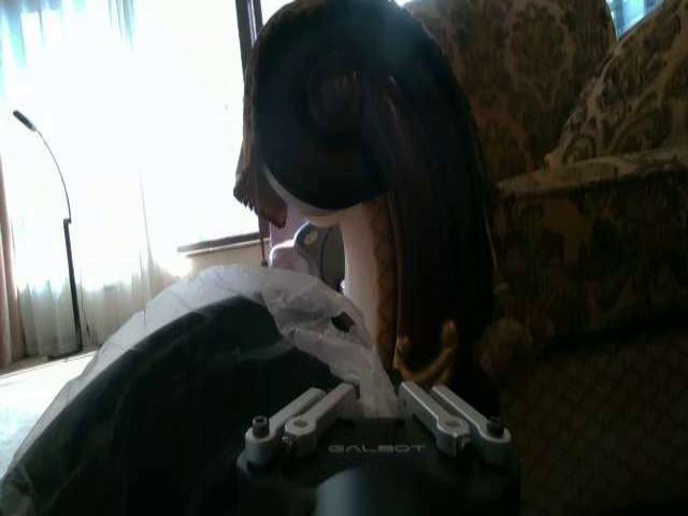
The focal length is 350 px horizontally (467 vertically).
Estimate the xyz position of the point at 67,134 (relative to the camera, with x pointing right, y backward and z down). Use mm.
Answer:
(-2240, -2774, -784)

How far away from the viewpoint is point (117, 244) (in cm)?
280.8

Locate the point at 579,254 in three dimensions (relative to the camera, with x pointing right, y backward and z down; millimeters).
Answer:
(293, -436, -11)

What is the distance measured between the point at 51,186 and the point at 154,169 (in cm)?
81.5

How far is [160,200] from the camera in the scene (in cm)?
285.4

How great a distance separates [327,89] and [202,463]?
0.358 meters

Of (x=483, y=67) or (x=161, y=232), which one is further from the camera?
(x=161, y=232)

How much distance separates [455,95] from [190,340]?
0.392 meters

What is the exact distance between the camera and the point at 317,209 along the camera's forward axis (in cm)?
48.7

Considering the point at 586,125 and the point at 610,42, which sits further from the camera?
the point at 610,42

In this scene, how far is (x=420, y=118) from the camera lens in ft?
1.503

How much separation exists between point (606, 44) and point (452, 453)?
1.281 m

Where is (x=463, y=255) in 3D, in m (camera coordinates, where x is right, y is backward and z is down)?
(0.156, -0.467, -0.010)

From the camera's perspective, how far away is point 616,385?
0.497 m

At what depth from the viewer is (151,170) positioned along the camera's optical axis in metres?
2.795

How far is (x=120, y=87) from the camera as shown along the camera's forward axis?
276.2 centimetres

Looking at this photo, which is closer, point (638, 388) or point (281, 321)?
point (281, 321)

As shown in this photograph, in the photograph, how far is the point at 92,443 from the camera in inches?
7.75

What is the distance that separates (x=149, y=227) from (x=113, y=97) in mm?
829

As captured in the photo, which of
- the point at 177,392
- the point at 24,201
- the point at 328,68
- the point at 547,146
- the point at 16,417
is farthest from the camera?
the point at 24,201

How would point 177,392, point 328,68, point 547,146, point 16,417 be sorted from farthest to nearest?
1. point 16,417
2. point 547,146
3. point 328,68
4. point 177,392

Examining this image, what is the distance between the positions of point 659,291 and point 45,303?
12.099ft

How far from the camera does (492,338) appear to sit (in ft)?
1.454
